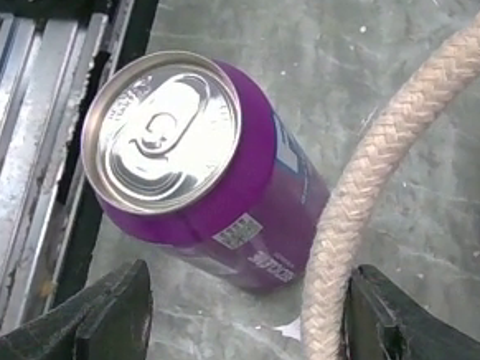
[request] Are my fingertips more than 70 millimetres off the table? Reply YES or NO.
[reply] YES
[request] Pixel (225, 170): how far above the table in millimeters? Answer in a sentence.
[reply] Its height is 114 millimetres.
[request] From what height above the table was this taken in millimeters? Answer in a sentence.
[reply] The camera is at 281 millimetres.
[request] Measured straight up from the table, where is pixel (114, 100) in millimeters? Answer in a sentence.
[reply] Its height is 111 millimetres.
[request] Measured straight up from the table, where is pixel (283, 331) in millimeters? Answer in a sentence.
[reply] It's 0 millimetres up.
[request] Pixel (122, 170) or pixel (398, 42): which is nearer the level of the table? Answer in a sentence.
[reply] Pixel (398, 42) is lower.
